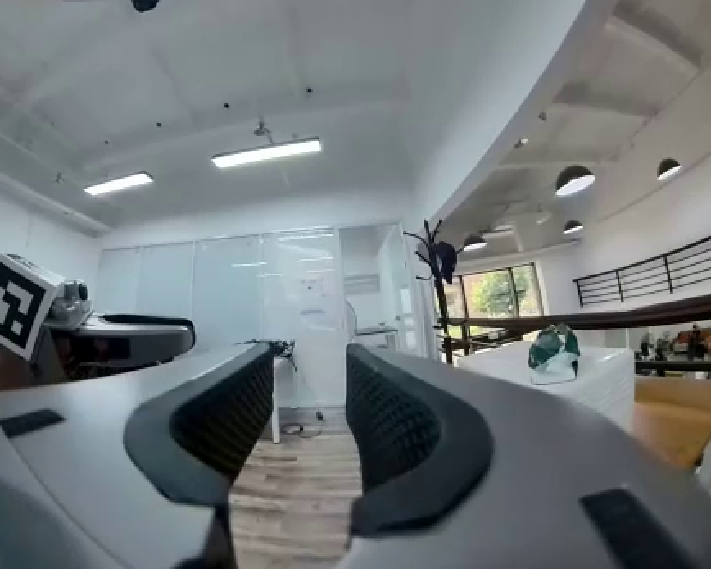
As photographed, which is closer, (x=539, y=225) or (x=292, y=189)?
(x=292, y=189)

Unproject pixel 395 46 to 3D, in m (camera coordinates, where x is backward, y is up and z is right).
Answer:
(-1.763, 2.276, 0.513)

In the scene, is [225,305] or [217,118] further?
[225,305]

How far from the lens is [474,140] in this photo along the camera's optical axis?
5.170 ft

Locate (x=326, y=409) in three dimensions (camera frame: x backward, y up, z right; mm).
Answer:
(-2899, -1493, -300)

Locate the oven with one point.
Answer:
(585, 374)

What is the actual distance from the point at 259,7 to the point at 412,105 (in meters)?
1.96

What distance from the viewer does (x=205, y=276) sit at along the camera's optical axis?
2977mm

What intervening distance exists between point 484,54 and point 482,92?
0.824ft

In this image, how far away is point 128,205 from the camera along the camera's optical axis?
3.00 metres

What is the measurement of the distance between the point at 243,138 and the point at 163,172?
154.5 centimetres

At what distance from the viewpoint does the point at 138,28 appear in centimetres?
89.0

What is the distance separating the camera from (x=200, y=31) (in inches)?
46.54

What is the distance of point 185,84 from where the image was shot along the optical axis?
1665 millimetres

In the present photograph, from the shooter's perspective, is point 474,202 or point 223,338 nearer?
point 223,338

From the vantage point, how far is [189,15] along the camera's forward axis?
39.07 inches

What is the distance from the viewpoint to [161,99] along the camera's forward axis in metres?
1.72

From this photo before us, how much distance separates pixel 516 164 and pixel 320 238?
378.9 centimetres
